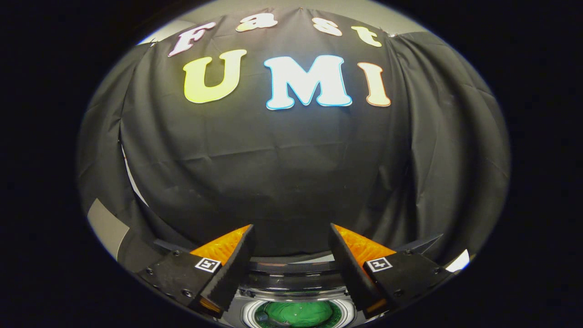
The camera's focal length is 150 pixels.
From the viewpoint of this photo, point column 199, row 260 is 6.2 cm away.
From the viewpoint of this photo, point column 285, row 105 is 54.9 cm away.
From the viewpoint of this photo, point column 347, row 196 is 73.0 cm away.
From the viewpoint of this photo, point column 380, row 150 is 66.8 cm away.
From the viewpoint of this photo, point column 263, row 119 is 56.4 cm away.
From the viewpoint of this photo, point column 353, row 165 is 67.1 cm away.
